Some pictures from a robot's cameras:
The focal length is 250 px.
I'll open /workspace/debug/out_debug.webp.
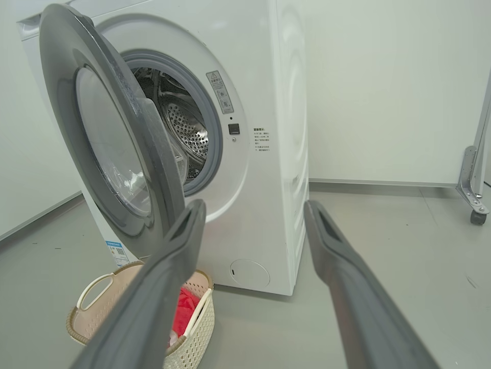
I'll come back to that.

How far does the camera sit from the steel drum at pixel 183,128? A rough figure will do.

22 inches

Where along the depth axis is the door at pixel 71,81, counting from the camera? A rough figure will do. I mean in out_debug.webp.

16 inches

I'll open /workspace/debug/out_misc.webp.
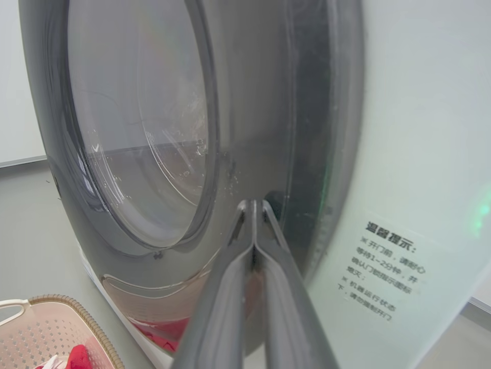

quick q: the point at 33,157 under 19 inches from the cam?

no

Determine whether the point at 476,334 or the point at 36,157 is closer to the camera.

the point at 476,334

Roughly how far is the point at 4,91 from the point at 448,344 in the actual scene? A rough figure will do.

62 inches

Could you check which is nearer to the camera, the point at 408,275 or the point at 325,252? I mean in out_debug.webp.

the point at 325,252

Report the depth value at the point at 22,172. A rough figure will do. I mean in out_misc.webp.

35 inches

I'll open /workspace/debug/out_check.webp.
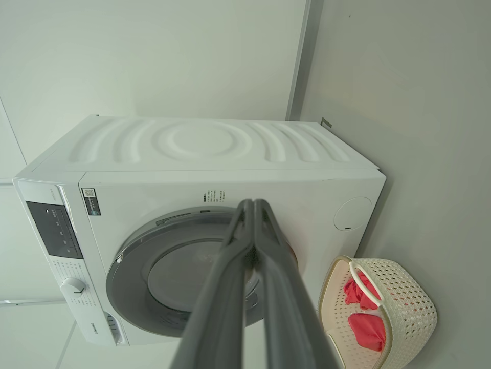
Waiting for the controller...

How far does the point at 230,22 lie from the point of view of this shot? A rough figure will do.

29 inches

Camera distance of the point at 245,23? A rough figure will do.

29 inches

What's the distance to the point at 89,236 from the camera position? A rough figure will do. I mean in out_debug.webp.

42 inches

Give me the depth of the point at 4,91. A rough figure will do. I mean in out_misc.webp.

33 inches

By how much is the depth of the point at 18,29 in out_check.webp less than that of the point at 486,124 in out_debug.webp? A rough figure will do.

9 inches

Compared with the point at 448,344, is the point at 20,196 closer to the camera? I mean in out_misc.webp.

no

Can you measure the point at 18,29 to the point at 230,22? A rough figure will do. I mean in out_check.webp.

23 inches

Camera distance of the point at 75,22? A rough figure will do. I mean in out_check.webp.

25 inches

